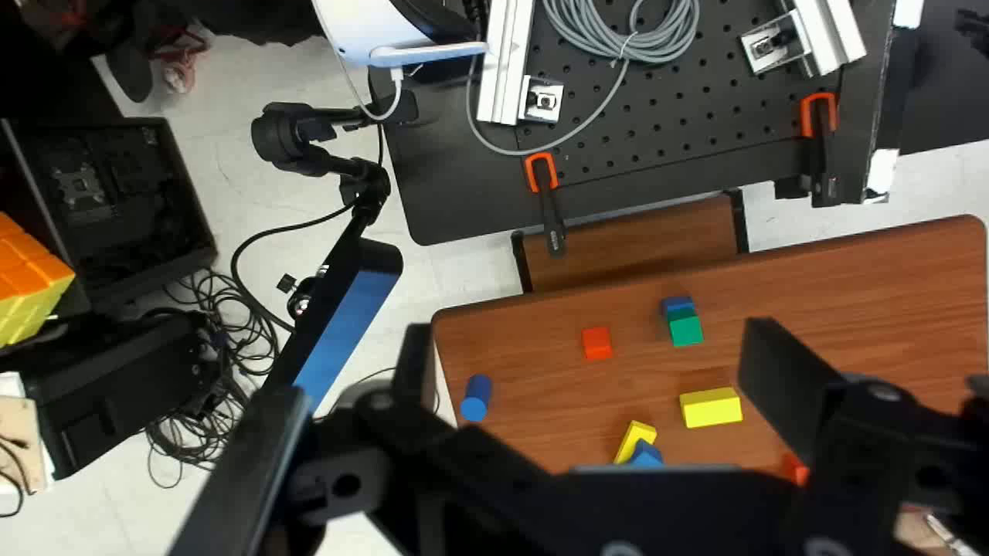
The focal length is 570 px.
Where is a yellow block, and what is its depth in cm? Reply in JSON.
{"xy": [712, 406], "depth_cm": 66.0}
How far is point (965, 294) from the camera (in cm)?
60.0
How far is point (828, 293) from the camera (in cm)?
61.8
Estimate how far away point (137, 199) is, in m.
1.323
